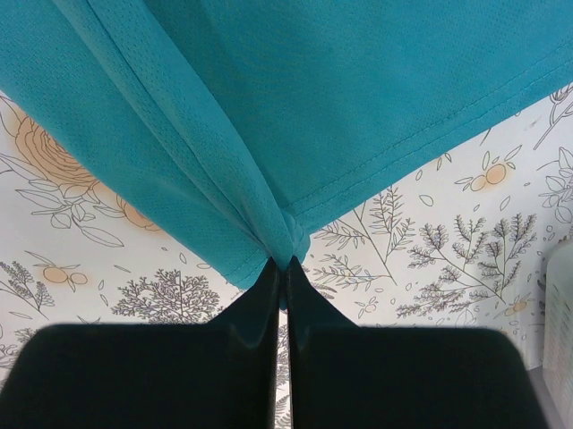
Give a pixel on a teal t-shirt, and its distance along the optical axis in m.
(269,107), 0.148 m

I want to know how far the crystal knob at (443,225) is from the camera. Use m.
I don't see a crystal knob.

